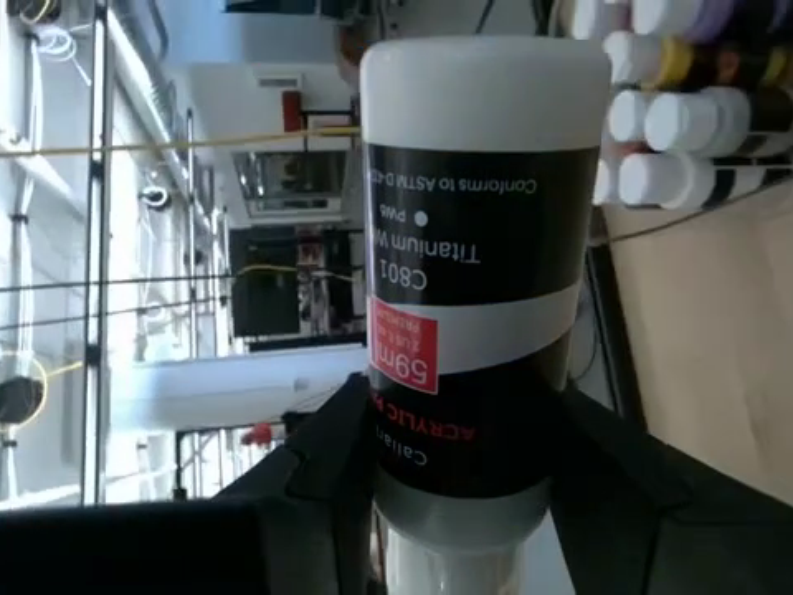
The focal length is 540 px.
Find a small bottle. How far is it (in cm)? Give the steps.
Pixel: (717, 123)
Edges: (739, 91), (739, 154)
Size in pixels = 154 - 91 = 63 px
Actual size: about 2.9 cm
Depth = focal length * actual size / size in pixels = 540 * 2.9 / 63 = 24.9 cm
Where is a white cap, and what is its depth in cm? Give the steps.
Pixel: (684, 113)
Edges: (682, 95), (682, 151)
Size in pixels = 151 - 95 = 56 px
Actual size: about 2.5 cm
Depth = focal length * actual size / size in pixels = 540 * 2.5 / 56 = 24.1 cm
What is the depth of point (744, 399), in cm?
34.8
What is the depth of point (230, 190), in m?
5.430
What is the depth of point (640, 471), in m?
0.067
